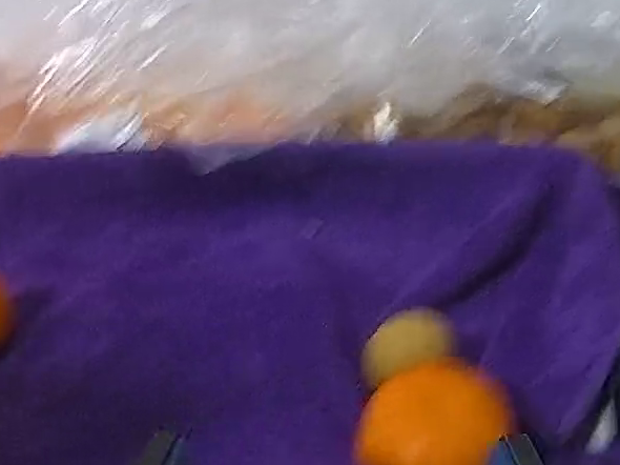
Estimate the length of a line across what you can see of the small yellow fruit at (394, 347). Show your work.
True span ≈ 3.0 cm
Opposite edges: (361, 361), (448, 326)
Span in pixels = √((448 - 361)² + (361 - 326)²) = 94 px
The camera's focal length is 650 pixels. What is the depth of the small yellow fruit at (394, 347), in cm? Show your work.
Depth = focal length · true span / span in pixels = 650 · 3.0 / 94 = 20.7 cm
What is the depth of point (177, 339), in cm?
24.4
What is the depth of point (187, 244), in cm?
28.7
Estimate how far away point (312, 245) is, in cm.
27.2
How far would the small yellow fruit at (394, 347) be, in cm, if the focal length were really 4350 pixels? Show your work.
Depth = focal length · true span / span in pixels = 4350 · 3.0 / 94 = 138.8 cm
